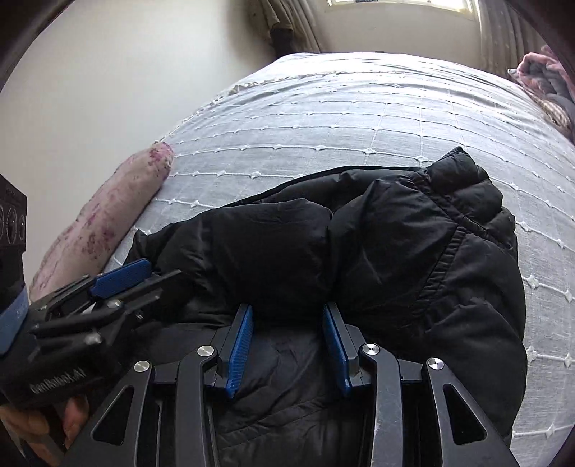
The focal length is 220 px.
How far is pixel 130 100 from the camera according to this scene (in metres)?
0.910

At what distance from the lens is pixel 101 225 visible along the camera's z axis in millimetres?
322

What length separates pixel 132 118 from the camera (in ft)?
3.248

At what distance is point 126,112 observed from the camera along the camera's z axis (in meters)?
0.933

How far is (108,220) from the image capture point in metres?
0.328

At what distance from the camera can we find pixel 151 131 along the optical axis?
1.150 meters

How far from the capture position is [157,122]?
1.160m

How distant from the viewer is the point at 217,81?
1.413 meters

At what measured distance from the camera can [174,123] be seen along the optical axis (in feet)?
4.188
